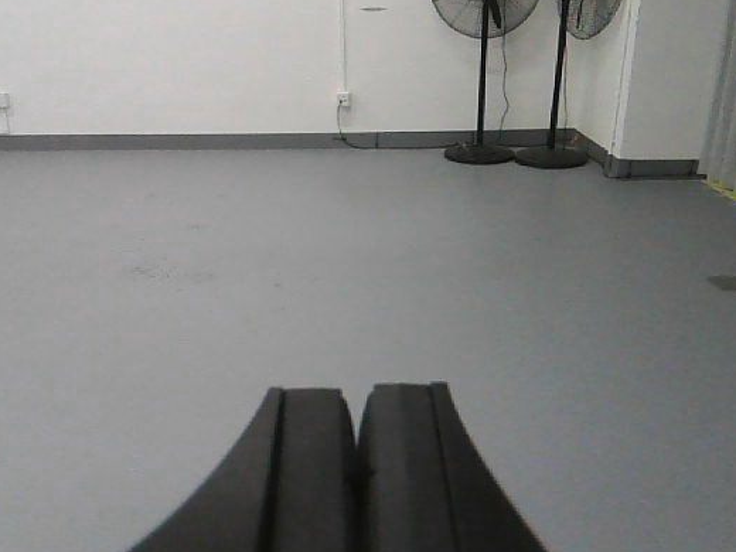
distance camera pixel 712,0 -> Roughly 3.05 meters
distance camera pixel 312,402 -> Roughly 0.14 meters
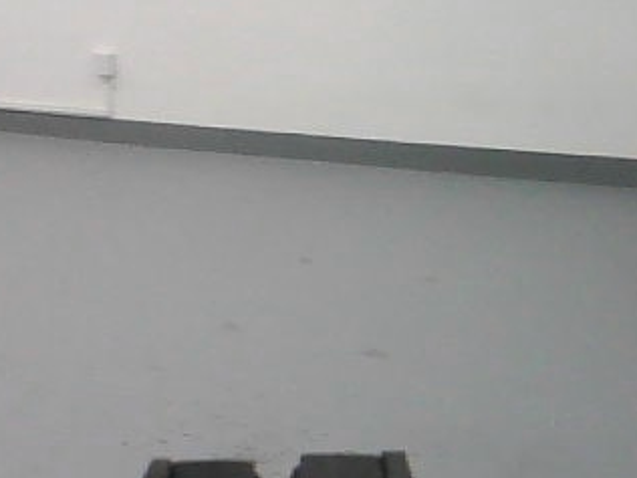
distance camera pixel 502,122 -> Roughly 3.30 meters
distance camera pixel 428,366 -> Roughly 2.07 meters
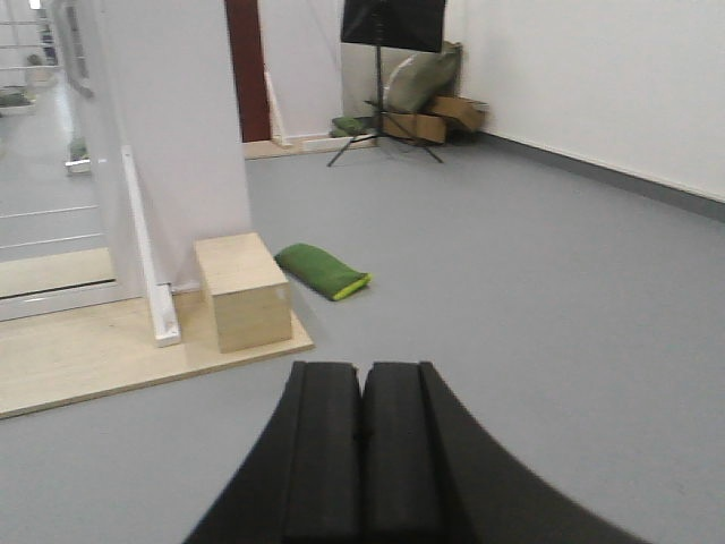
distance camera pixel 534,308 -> Roughly 1.98 meters
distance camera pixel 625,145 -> Roughly 3.18 meters
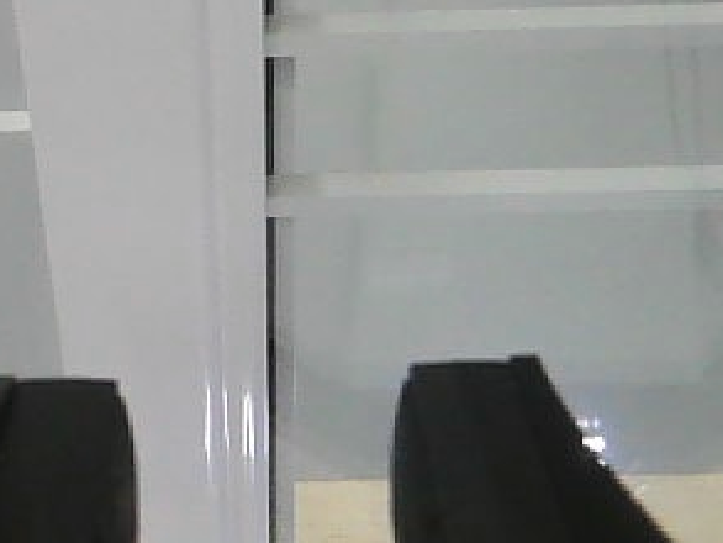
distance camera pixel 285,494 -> Roughly 0.51 meters
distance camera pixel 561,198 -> Roughly 0.42 meters
